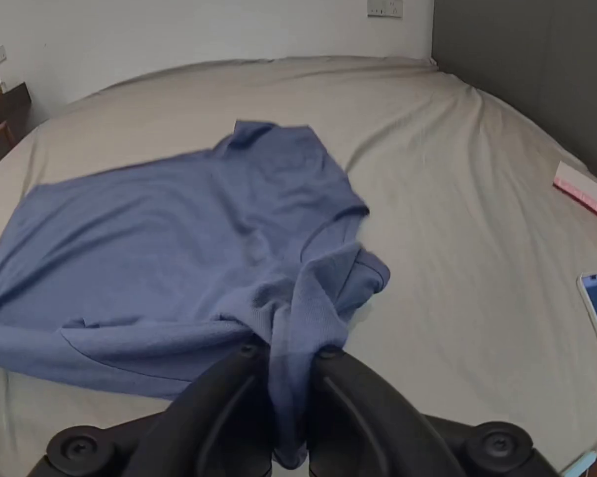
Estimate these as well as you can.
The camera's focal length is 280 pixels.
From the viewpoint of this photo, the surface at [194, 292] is 29.0 centimetres away.
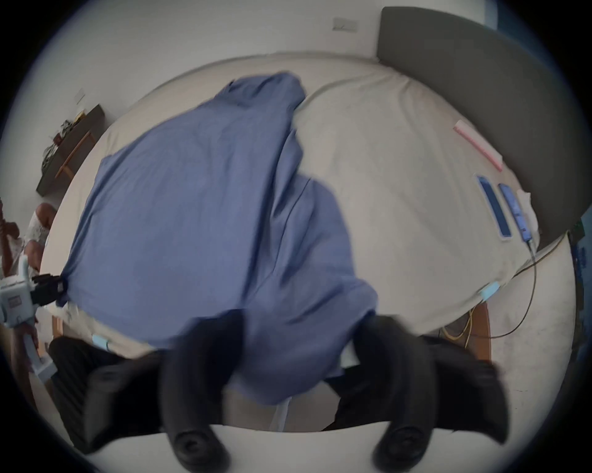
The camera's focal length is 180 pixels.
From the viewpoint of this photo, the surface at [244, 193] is 20.9 centimetres away.
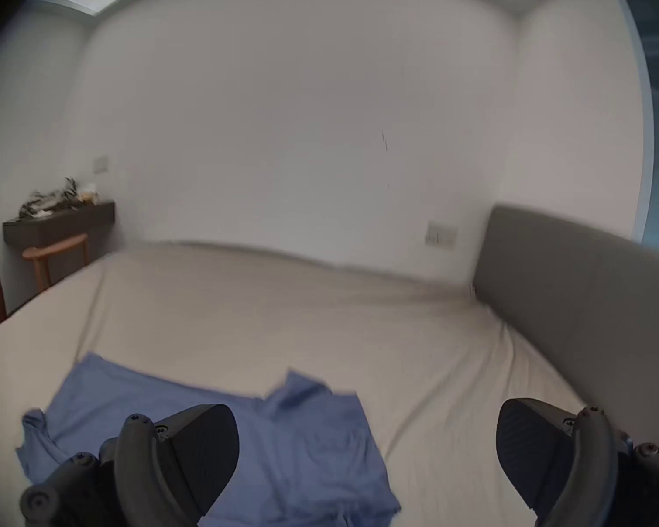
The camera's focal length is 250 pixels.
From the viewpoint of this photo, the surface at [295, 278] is 104.2 centimetres away.
